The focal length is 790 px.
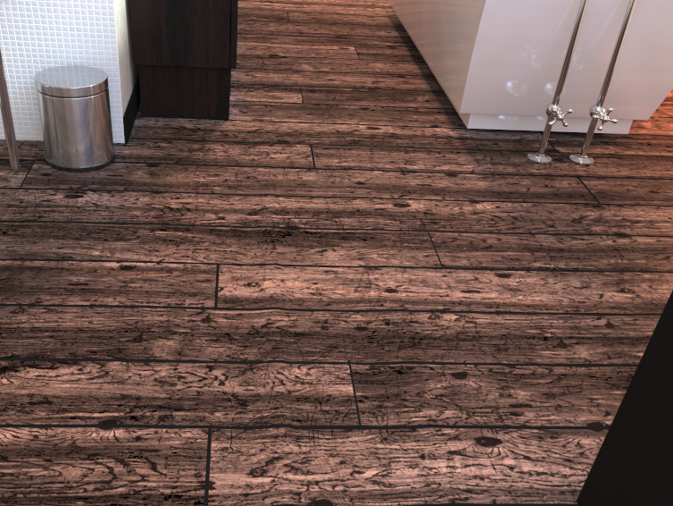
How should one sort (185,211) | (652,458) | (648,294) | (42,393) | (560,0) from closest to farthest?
(652,458) → (42,393) → (648,294) → (185,211) → (560,0)

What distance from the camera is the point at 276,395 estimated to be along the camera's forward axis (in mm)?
1656

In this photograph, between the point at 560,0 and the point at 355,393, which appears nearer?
the point at 355,393

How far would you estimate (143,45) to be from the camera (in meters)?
2.77

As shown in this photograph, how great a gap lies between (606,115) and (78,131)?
1736 millimetres

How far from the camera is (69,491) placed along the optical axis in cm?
139

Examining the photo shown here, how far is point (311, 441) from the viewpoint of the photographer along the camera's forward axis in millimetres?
1553

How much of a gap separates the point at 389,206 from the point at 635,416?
1.29 metres

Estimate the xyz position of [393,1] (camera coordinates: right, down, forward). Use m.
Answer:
(0.30, -1.35, 4.31)

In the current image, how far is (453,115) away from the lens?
3.20m

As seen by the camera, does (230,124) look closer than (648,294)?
No

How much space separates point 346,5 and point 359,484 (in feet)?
12.2

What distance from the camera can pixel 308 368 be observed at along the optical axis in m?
1.74

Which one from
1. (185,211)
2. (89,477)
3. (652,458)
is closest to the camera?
(652,458)

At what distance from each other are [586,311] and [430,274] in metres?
0.41

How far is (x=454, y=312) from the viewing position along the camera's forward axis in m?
1.98

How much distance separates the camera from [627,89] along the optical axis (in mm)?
2914

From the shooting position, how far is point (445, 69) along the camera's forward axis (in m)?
3.14

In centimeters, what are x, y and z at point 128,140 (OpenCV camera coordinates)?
(-72, -39, 273)

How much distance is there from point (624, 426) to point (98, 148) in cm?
180

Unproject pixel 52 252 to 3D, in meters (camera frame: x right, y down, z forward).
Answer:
(-0.75, 0.00, 2.06)

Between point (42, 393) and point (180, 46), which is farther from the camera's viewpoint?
point (180, 46)

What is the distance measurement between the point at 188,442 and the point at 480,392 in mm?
637
